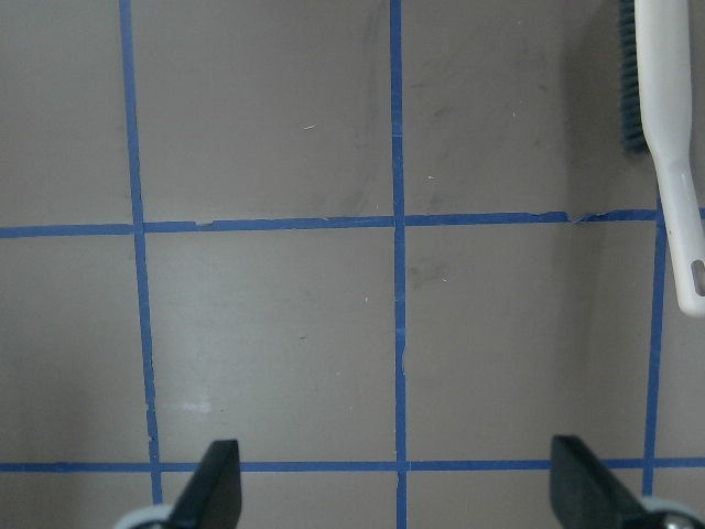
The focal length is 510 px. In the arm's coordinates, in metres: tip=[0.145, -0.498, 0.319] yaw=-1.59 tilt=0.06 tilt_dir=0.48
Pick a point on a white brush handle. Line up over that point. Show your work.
White brush handle: pixel (662, 19)
Where the gripper would land: (380, 309)
Offset right in the image ≈ 0.219 m
Offset up in the image ≈ 0.229 m
Image right, in the arm's axes = (cos(yaw), sin(yaw)) = (cos(-1.59), sin(-1.59)) = (-0.019, -1.000)
Image up, in the arm's axes = (-sin(yaw), cos(yaw)) = (1.000, -0.019)
Move = offset right · image right + offset up · image up = 0.219 · (-0.019, -1.000) + 0.229 · (1.000, -0.019) = (0.225, -0.223) m
New position = tip + move = (0.145, -0.498) + (0.225, -0.223) = (0.370, -0.721) m
Length of the move = √(0.225² + (-0.223)²) = 0.317 m
Lined up before moving (within 0.02 m)? 0.317 ≥ 0.02, so no
